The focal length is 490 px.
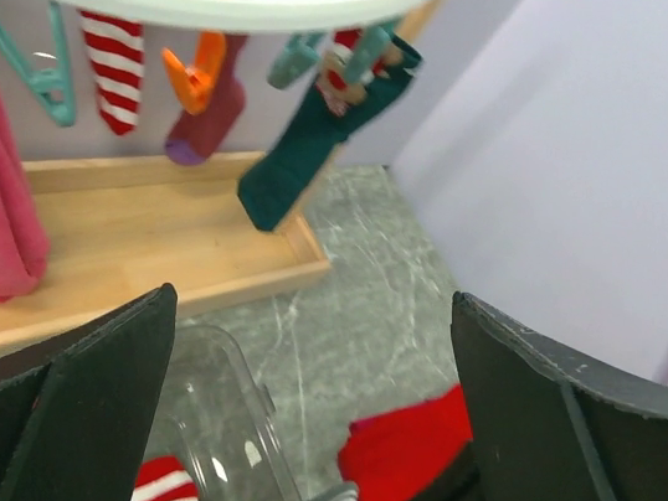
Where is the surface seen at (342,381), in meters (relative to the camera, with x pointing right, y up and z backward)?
(0.011, -0.188, -0.700)

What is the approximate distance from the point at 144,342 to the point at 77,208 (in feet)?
1.994

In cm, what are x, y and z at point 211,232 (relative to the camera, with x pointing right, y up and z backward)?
(-18.4, 2.7, -73.2)

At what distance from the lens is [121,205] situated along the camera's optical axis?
2.246 ft

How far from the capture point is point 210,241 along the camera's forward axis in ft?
2.368

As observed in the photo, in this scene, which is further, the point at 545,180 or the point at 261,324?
the point at 545,180

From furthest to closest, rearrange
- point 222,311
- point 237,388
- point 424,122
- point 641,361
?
point 424,122, point 641,361, point 222,311, point 237,388

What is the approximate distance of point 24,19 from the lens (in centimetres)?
48.0

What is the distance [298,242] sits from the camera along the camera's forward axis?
2.537 feet

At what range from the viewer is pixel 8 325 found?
530 millimetres

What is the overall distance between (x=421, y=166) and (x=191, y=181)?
0.483 metres

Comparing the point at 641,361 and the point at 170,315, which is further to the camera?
the point at 641,361

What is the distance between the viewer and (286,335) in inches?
27.55

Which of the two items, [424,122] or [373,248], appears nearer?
[373,248]

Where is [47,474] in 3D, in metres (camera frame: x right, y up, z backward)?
(-0.050, -0.039, -0.084)

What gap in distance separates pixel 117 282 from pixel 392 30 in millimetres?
465

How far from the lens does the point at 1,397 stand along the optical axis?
0.237 ft

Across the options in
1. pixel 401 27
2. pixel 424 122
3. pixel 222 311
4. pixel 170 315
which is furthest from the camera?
pixel 424 122

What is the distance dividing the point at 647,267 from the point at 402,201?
459 millimetres

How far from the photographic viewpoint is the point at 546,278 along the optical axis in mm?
839

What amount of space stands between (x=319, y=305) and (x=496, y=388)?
65.6cm

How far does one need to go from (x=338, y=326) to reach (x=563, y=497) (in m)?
0.680

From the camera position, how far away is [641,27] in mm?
676
